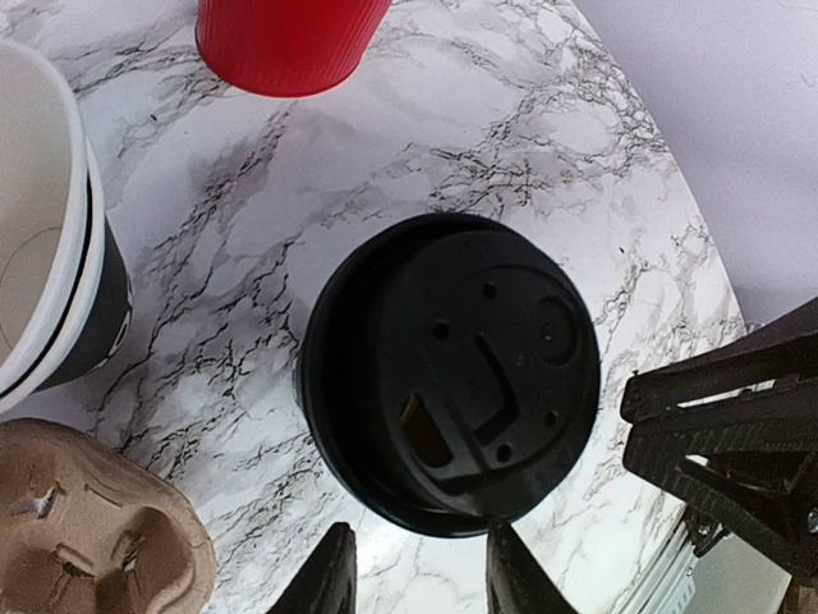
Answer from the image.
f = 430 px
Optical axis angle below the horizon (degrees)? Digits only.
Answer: 63
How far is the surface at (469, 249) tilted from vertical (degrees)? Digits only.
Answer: 87
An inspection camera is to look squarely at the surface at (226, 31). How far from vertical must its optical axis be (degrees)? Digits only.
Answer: 90
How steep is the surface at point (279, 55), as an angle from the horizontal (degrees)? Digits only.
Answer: 90
